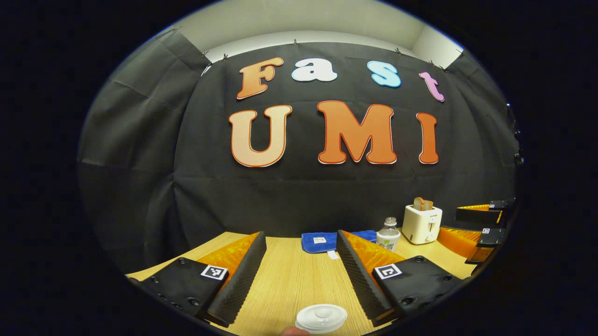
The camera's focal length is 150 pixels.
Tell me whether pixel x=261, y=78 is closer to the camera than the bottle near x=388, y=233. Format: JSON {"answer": false}
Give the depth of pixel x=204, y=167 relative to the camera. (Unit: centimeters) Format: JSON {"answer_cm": 65.7}
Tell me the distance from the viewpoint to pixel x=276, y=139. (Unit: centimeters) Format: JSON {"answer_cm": 65.5}
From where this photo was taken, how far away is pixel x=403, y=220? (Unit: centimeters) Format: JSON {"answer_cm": 51.3}
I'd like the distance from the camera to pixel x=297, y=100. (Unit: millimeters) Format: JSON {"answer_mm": 643}
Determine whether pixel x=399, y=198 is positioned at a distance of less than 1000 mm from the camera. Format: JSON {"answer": true}
